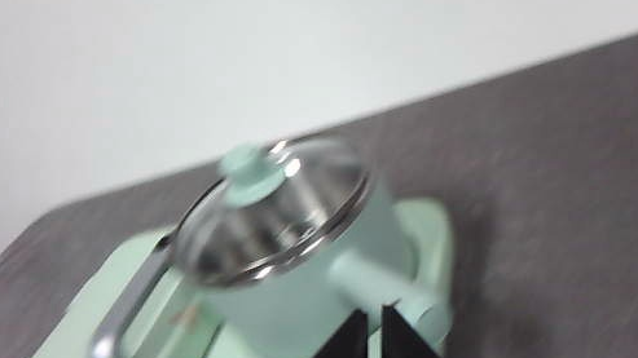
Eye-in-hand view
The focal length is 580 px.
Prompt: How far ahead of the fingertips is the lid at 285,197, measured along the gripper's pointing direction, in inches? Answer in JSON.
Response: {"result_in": 10.8}

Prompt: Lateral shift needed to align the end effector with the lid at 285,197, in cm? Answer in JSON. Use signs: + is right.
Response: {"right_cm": -6.1}

